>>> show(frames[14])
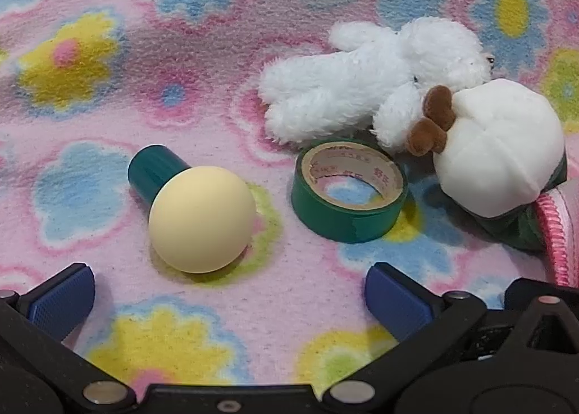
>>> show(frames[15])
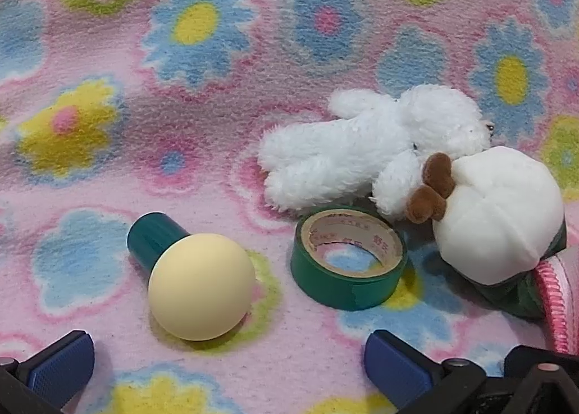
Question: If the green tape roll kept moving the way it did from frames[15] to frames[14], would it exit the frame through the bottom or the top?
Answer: The top.

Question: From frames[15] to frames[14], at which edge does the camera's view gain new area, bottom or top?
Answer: Bottom.

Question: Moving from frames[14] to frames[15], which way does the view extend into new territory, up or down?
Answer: Up.

